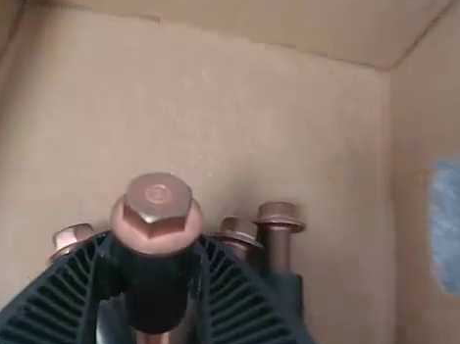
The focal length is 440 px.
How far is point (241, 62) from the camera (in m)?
0.22
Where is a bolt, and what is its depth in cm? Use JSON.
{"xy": [279, 220], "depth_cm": 17.3}
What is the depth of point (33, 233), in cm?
17.6
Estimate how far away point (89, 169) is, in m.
0.19
